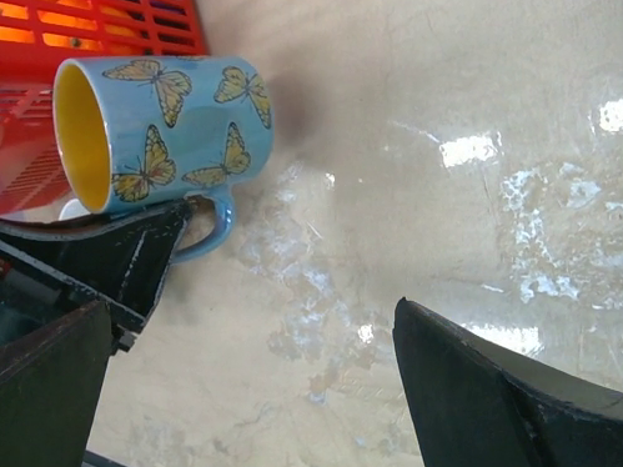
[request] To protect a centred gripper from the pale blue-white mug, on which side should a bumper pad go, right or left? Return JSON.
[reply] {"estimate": "left"}
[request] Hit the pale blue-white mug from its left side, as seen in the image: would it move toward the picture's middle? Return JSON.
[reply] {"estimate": "yes"}
